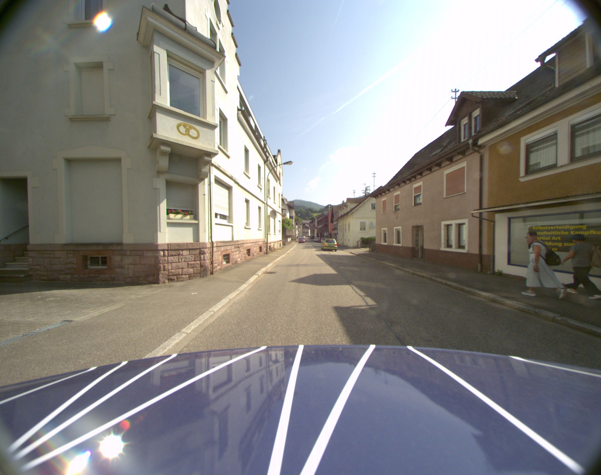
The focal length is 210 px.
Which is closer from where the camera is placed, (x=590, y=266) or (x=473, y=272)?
(x=590, y=266)

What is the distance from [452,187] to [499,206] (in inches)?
113

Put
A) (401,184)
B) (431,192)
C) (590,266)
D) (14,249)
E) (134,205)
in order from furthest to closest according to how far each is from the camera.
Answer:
(401,184), (431,192), (14,249), (134,205), (590,266)

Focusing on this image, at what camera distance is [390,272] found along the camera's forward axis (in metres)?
10.9

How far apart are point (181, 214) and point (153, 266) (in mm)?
2138

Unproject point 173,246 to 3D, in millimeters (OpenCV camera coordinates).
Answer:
(-4374, 225, 7200)

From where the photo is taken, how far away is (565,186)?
5.93 metres

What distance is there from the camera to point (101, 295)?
6.16m

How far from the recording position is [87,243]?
702 cm

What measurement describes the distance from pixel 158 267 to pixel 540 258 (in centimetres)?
1054

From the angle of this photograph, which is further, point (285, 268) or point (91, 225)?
point (285, 268)

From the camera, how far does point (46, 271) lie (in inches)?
270

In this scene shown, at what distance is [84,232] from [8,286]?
8.92 feet

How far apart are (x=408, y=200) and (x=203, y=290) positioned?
13748 millimetres

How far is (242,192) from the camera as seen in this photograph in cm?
1248

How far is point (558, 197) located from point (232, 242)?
1195cm

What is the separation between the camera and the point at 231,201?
10.7 metres

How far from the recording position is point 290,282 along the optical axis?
8076 mm

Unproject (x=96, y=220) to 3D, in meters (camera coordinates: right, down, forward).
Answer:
(-6.79, -0.64, 6.97)

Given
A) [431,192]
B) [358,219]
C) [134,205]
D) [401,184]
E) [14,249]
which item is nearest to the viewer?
[134,205]

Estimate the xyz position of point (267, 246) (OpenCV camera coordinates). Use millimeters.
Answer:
(-2906, 568, 17994)

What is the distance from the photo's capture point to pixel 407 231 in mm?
14798
